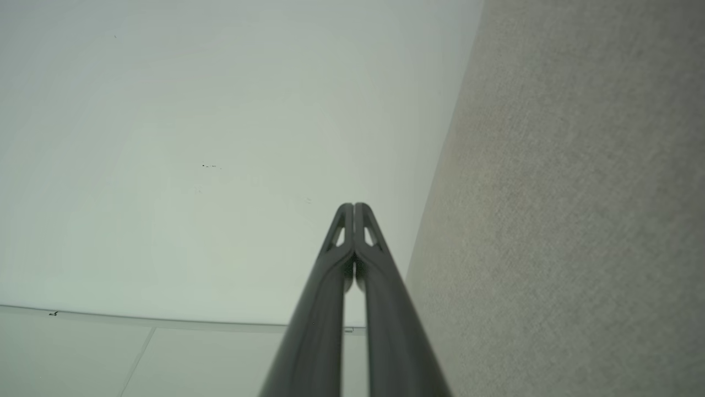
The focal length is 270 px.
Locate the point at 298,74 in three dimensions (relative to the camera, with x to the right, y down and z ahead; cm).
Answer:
(-10.8, -24.8, 55.3)

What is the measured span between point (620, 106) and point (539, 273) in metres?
0.111

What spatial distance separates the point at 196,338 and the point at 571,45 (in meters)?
1.059

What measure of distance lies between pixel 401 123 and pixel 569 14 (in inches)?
17.21

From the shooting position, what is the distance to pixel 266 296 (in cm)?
84.8

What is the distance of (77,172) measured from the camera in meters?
0.634

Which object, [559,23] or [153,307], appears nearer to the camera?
[559,23]

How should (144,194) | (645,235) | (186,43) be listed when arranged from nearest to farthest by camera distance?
(645,235)
(186,43)
(144,194)

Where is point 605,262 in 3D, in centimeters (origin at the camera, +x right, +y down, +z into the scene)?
(13.4, 3.6, 13.6)

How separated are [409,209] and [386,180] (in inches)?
4.42

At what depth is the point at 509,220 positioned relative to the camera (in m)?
0.217

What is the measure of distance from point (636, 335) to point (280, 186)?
0.633m

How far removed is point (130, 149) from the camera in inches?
24.26

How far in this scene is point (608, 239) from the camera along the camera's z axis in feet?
0.444

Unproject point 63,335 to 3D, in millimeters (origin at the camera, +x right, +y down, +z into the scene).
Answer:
(-878, 430, 765)

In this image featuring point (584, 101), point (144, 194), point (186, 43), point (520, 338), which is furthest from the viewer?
point (144, 194)

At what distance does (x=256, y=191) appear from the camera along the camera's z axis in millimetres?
660

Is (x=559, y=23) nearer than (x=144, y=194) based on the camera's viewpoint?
Yes

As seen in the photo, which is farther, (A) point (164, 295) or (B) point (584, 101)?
(A) point (164, 295)

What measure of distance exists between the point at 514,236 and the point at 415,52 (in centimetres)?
44.5

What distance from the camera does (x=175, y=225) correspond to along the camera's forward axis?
716 mm

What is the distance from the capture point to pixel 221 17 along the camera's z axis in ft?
1.646

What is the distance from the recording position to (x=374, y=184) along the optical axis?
0.685 meters
